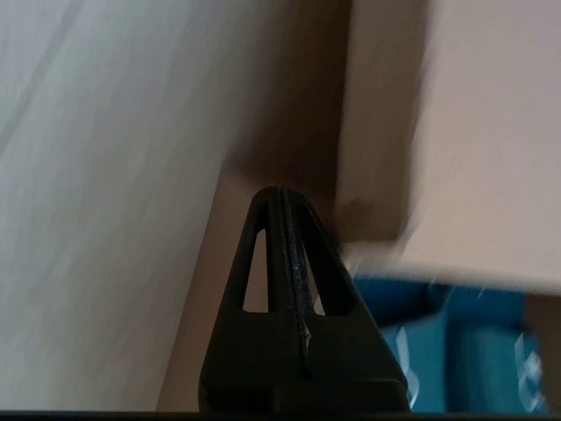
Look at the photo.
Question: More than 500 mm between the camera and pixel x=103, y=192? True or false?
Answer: false

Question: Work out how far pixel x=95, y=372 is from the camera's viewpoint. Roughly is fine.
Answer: 259 mm

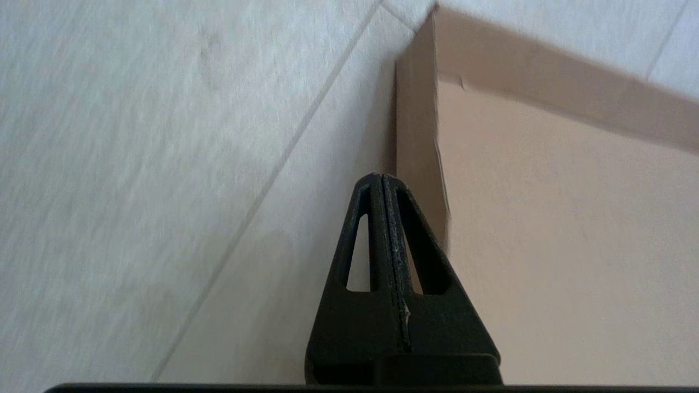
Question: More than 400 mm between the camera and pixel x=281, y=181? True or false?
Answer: false

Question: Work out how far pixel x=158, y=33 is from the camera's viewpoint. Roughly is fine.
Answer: 210 mm

